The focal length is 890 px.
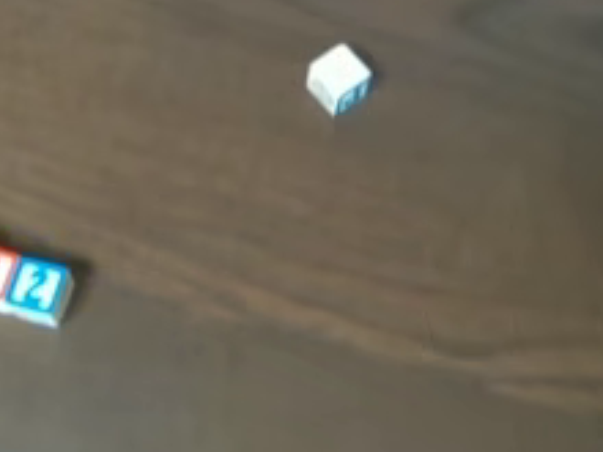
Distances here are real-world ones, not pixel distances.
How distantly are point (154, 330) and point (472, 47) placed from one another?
297 mm

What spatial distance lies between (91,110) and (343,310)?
21.5 centimetres

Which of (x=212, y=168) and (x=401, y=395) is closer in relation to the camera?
(x=401, y=395)

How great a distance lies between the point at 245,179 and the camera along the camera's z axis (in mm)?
583

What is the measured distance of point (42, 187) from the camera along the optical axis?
57.1cm

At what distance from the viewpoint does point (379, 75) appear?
61.9cm

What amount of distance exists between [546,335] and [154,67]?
1.018ft

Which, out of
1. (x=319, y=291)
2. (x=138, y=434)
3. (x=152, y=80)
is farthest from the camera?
(x=152, y=80)

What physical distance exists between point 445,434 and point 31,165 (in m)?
0.31

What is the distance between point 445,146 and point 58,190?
258 mm

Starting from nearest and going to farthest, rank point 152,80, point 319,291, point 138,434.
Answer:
point 138,434 → point 319,291 → point 152,80

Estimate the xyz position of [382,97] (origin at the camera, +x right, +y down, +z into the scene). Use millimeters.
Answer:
(55, -89, 613)

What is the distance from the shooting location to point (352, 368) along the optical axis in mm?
546

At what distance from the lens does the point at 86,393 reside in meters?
0.53

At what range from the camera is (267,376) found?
1.771 ft

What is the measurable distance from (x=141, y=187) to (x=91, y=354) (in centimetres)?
11.2

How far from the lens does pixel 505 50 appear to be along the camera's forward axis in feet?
2.08

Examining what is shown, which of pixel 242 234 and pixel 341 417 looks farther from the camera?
pixel 242 234

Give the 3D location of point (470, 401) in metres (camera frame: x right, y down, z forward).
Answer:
(0.098, 0.102, 0.544)

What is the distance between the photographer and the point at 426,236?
0.58 meters

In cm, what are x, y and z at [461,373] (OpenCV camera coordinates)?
(9.5, 8.7, 55.0)

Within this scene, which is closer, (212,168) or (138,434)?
(138,434)

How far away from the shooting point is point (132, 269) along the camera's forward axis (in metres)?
0.56
